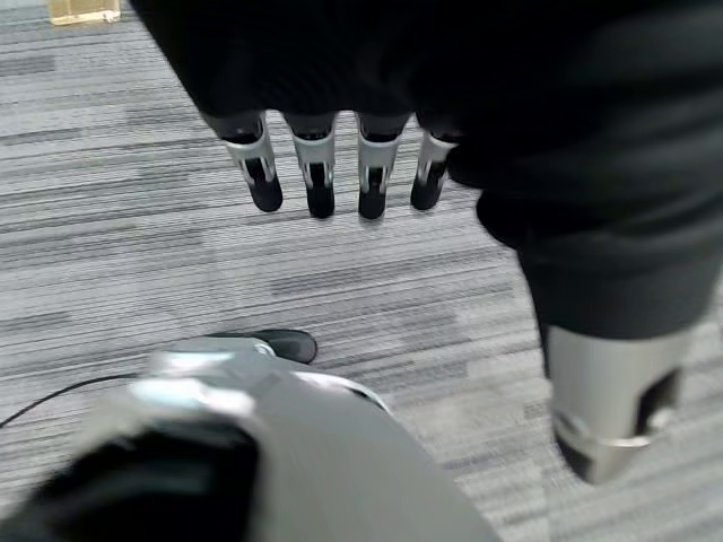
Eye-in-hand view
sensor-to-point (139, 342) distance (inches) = 22
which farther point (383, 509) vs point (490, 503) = point (490, 503)
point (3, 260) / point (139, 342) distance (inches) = 9
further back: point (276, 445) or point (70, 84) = point (70, 84)
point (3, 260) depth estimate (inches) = 21
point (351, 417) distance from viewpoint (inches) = 8
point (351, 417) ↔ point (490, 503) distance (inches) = 21
